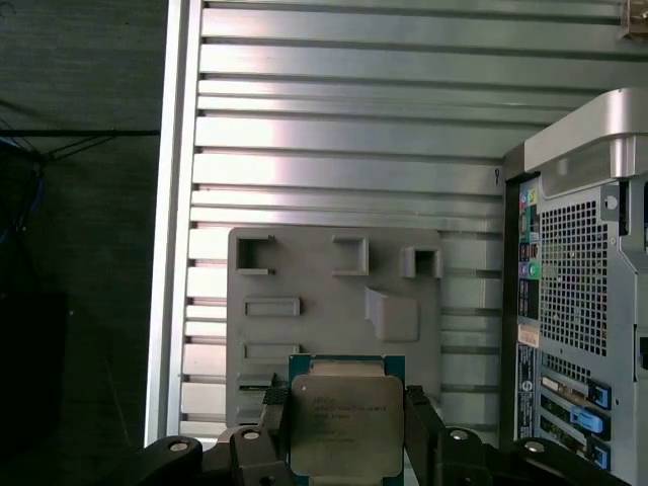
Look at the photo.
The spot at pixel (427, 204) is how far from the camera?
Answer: 42.2 centimetres.
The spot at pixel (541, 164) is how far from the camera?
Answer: 34.0 centimetres.
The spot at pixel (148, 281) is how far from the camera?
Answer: 125.7 centimetres.
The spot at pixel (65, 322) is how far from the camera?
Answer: 124.1 centimetres.
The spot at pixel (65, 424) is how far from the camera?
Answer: 123.2 centimetres.
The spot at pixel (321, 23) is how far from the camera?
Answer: 43.0 centimetres.
